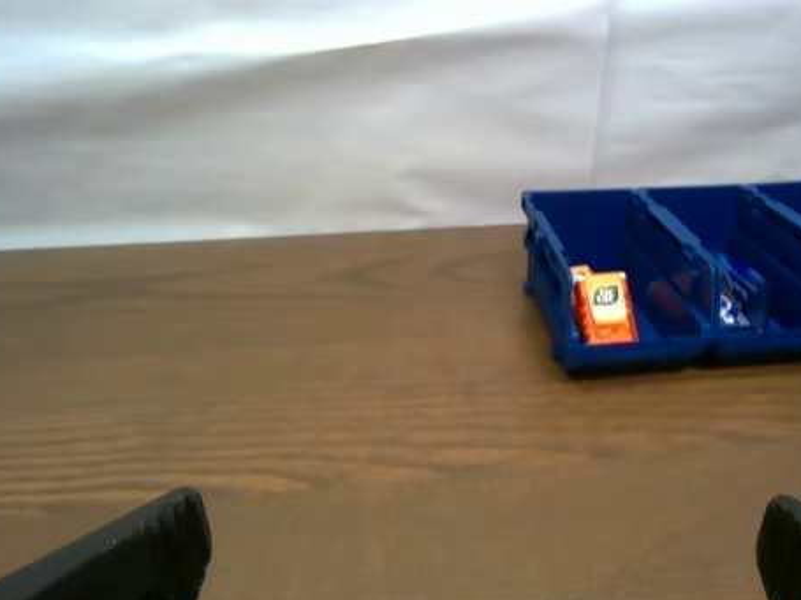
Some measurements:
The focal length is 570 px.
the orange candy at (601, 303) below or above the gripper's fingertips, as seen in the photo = above
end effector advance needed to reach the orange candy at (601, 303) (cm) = 30
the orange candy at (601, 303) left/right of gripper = right
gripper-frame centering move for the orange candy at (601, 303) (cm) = 7 to the right / 10 down
